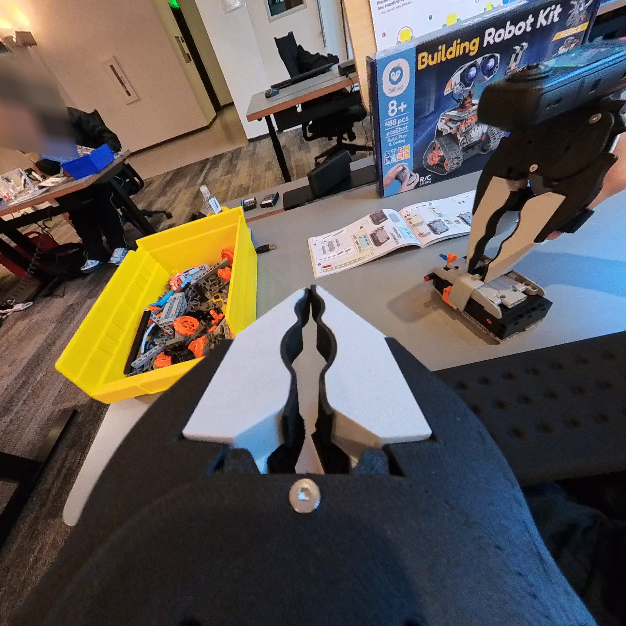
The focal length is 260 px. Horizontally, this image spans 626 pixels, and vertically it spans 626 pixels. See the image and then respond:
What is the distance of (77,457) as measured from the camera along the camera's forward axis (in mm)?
1175

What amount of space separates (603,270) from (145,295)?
0.658 meters

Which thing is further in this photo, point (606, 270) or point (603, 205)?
point (603, 205)

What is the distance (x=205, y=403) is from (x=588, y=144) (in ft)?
1.012

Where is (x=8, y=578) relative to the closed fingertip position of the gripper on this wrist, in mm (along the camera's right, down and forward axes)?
(-1067, 948, 769)

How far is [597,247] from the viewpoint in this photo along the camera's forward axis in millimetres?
339

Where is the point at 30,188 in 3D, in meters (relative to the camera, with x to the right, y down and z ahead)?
(-1.960, -0.864, 1.820)

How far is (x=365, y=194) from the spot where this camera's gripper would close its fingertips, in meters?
0.528

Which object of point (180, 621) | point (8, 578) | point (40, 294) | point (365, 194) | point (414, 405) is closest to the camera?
point (180, 621)

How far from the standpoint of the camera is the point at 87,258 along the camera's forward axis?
236.6cm

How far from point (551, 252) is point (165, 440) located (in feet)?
1.547

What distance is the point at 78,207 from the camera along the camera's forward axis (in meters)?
1.783

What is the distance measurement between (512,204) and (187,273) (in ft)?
1.607

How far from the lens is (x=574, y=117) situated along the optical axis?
20.2 centimetres

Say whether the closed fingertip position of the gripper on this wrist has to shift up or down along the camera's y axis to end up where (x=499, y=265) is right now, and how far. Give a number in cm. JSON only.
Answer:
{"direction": "up", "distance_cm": 3.5}

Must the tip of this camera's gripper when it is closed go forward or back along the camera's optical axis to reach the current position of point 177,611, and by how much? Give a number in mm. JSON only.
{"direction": "back", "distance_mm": 115}

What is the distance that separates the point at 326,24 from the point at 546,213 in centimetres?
455.8

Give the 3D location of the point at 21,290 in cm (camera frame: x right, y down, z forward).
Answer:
(-282.7, -21.3, 254.3)

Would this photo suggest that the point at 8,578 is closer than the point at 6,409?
Yes

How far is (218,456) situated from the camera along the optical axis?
2.39 inches

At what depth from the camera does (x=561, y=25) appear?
386 millimetres

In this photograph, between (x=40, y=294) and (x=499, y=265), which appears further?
(x=40, y=294)

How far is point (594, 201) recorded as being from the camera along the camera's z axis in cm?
23.2

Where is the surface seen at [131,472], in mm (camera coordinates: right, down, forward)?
(-40, 35, 58)

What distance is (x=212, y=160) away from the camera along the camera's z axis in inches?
161.81

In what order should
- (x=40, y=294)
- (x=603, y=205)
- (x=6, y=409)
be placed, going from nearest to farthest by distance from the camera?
(x=603, y=205) → (x=6, y=409) → (x=40, y=294)

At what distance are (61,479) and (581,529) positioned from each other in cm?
167.0
